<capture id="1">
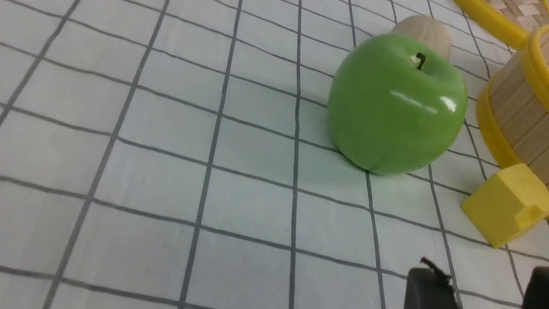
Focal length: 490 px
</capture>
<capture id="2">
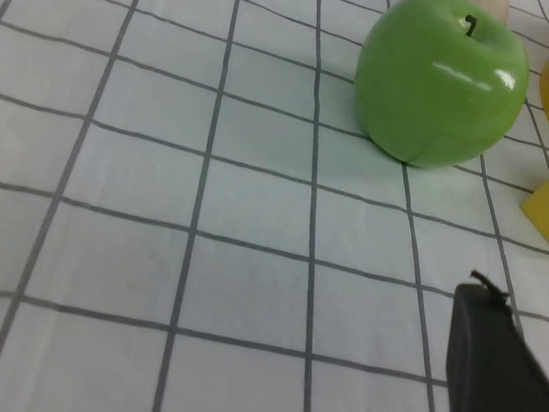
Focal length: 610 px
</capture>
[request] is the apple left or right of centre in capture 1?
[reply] right
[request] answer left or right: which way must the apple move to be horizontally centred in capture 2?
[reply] left
